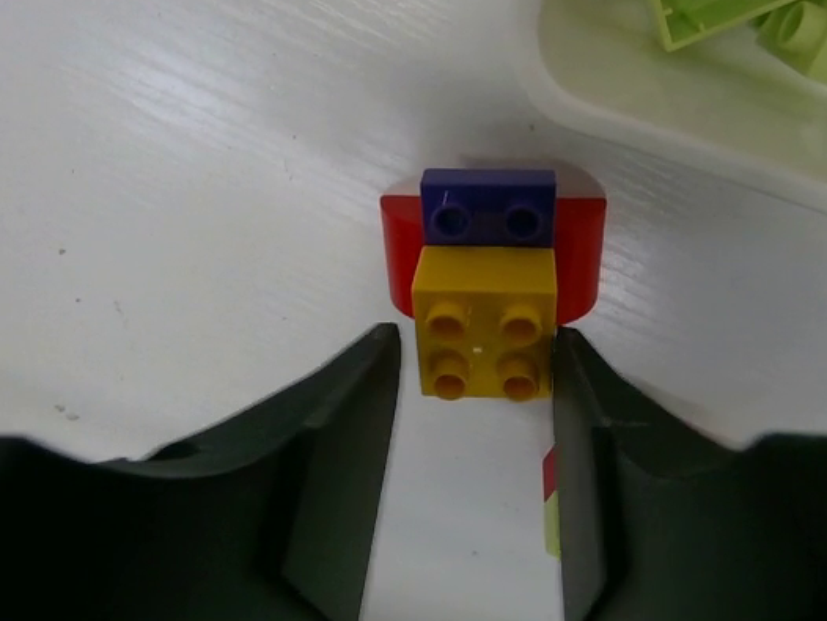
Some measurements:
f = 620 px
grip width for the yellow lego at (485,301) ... 3.1 centimeters
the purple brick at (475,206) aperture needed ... 1.8 centimeters
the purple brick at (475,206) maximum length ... 3.0 centimeters
